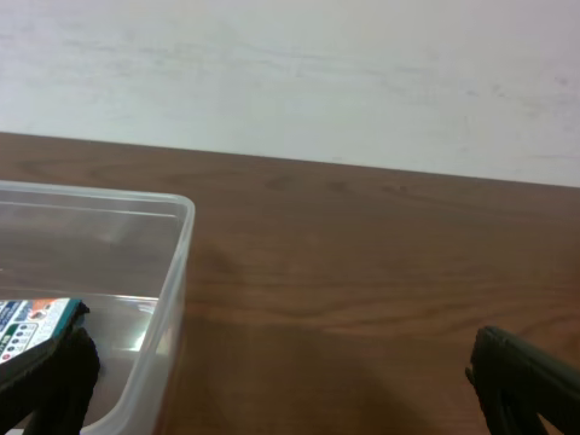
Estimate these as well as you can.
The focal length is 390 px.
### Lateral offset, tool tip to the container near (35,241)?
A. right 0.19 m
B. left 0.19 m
B.

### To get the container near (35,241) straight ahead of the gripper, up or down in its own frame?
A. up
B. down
B.

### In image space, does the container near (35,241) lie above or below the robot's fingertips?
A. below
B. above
B.

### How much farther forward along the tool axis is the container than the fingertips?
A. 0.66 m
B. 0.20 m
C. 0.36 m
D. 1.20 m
B.

